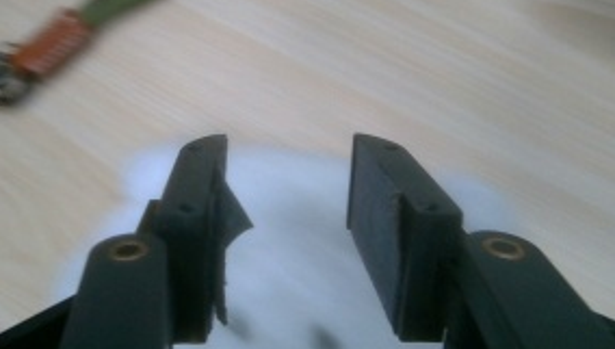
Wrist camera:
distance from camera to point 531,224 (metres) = 0.166
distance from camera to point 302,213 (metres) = 0.175
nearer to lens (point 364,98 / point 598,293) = point 598,293
